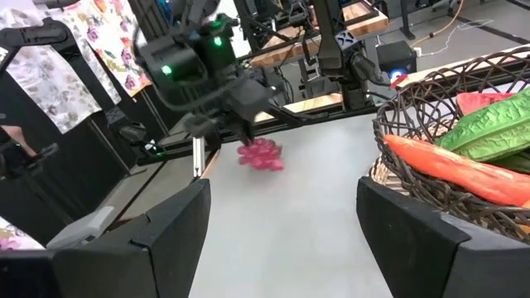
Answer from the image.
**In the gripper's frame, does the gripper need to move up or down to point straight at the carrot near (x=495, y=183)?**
down

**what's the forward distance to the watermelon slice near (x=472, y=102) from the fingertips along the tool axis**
244 millimetres

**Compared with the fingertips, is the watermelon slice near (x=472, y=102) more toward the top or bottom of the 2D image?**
top

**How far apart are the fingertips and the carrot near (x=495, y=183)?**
237 millimetres

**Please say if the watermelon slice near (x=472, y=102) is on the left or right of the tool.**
right

